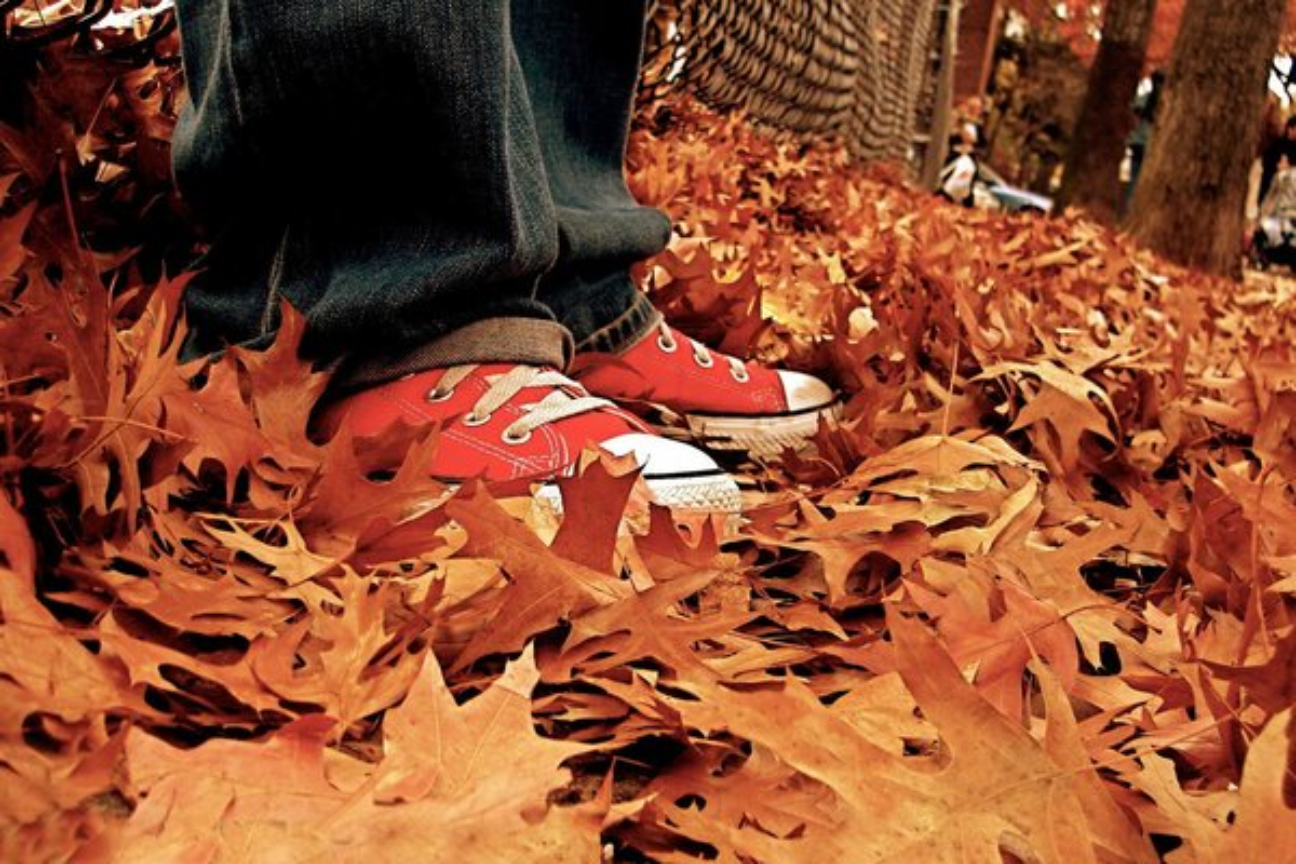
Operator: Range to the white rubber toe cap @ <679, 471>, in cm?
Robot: Approximately 94.4 cm.
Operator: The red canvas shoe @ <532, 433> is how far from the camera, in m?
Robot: About 0.941 m from the camera.
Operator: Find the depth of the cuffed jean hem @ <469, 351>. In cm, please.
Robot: The cuffed jean hem @ <469, 351> sits about 98.4 cm away.
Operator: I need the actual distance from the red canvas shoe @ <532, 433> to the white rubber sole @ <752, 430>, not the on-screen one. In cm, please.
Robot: Close to 27.6 cm.
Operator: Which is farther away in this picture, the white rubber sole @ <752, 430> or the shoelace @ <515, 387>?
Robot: The white rubber sole, by depth.
